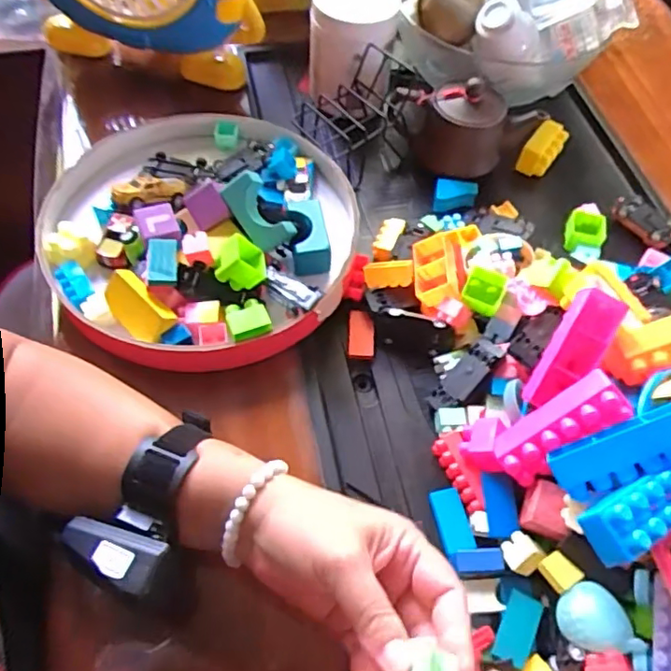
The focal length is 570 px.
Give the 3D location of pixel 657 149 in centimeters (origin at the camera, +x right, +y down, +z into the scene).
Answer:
(34.2, -19.8, 61.0)

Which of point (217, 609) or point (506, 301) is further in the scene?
point (506, 301)

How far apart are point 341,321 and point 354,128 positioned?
19.8 centimetres

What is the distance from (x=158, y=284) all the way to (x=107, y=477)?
0.487 ft

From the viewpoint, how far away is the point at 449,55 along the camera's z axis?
568 millimetres

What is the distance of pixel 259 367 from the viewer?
453mm

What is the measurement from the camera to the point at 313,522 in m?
0.30

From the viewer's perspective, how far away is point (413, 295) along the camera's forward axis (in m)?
0.49

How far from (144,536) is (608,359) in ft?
1.05

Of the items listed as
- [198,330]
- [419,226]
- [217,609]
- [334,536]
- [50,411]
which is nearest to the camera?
[334,536]

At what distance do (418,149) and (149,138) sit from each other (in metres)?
0.27

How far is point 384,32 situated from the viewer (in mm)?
561

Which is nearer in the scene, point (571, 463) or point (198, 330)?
point (571, 463)

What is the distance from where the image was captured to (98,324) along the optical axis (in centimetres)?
42.5

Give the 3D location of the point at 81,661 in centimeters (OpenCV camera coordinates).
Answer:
(-15.5, 19.9, 35.1)

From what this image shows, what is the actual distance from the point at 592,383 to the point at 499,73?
342 millimetres

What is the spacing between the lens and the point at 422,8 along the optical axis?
1.827 ft

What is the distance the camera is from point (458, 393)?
447 millimetres

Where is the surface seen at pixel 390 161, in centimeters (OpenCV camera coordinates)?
(5.8, -18.5, 60.9)

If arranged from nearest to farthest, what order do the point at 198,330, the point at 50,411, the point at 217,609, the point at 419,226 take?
the point at 50,411 < the point at 217,609 < the point at 198,330 < the point at 419,226

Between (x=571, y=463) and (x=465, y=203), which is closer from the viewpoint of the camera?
(x=571, y=463)

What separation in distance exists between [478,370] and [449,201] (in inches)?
7.74

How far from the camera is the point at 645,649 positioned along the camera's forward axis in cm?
32.3
